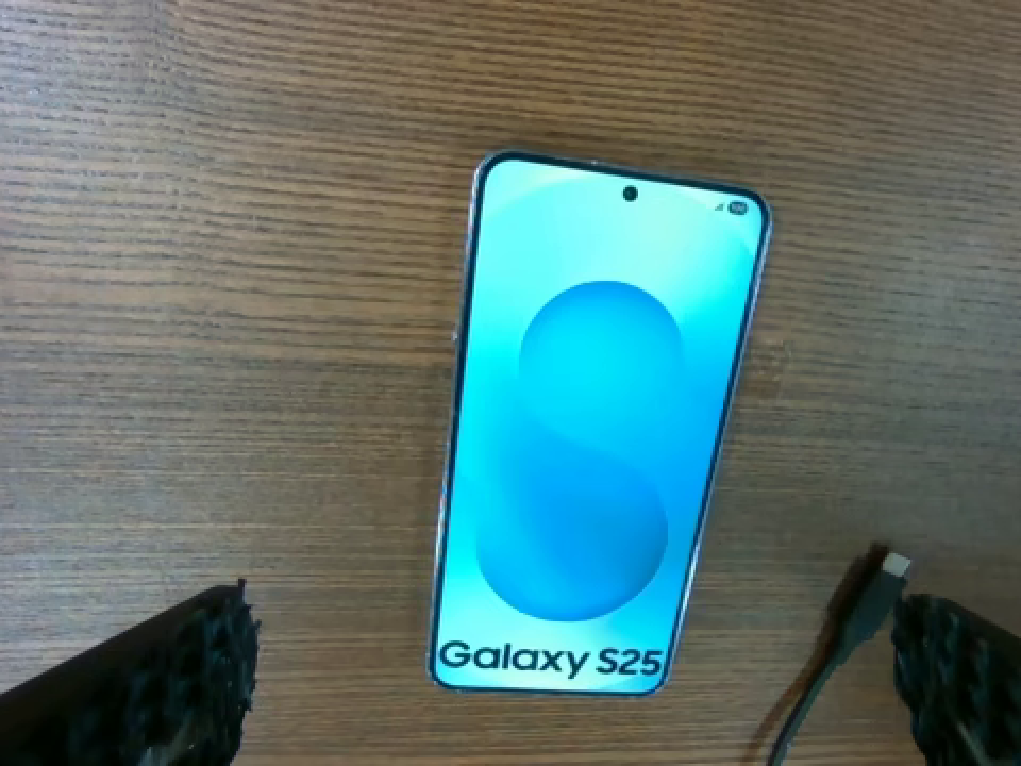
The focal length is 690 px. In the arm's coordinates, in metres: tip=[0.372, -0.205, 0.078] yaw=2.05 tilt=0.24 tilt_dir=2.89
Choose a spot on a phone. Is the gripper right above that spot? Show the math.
Phone: at (598, 437)
Going straight down, the gripper lands at: (533, 429)
Gap right in the image: about 0.017 m
Gap up in the image: about -0.003 m
Image right, in the arm's axes = (cos(yaw), sin(yaw)) = (cos(2.05), sin(2.05)) = (-0.461, 0.887)
Image up, in the arm's axes = (-sin(yaw), cos(yaw)) = (-0.887, -0.461)
Move = gap right * image right + gap up * image up = 0.017 * (-0.461, 0.887) + (-0.003) * (-0.887, -0.461) = (-0.005, 0.016) m
Goal = tip + move = (0.372, -0.205) + (-0.005, 0.016) = (0.367, -0.189) m
Length of the move = sqrt((-0.005)^2 + 0.016^2) = 0.017 m
Lined up (within 0.02 m)? 0.017 < 0.02, so yes
